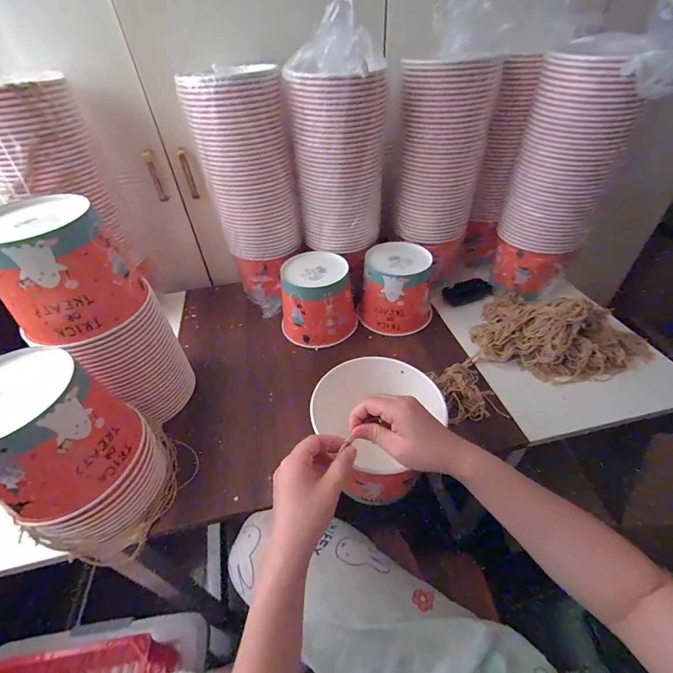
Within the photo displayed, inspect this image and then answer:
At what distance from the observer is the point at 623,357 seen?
0.657m

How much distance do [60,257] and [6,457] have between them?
21.6 cm

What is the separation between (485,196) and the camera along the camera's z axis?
2.538 ft

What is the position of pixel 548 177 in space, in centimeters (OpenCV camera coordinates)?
(41.6, -31.3, 67.7)

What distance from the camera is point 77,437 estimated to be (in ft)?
1.230

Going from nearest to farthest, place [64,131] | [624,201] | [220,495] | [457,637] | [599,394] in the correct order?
[457,637]
[220,495]
[64,131]
[599,394]
[624,201]

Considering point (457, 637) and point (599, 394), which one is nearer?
point (457, 637)

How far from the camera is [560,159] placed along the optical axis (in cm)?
64.3

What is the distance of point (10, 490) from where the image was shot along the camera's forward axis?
36.0cm

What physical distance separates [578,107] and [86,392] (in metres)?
0.833

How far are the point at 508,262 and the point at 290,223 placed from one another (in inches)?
19.85

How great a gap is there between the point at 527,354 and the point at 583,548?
15.14 inches

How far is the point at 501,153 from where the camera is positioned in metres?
0.698

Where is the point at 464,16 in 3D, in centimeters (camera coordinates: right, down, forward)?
(20.6, -51.3, 55.0)

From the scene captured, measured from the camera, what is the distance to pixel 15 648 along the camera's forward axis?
72.4 centimetres

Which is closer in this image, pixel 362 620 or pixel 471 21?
pixel 362 620

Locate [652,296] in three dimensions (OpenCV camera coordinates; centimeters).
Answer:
(66.8, -8.5, 72.7)

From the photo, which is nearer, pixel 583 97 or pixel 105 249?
pixel 105 249

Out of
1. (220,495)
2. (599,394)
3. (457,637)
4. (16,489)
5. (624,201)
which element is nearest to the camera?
(16,489)

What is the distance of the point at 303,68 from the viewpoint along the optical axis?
0.521 metres

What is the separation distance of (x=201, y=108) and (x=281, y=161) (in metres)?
0.143

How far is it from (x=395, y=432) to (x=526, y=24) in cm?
73.8

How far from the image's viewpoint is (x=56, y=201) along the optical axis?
1.414 feet
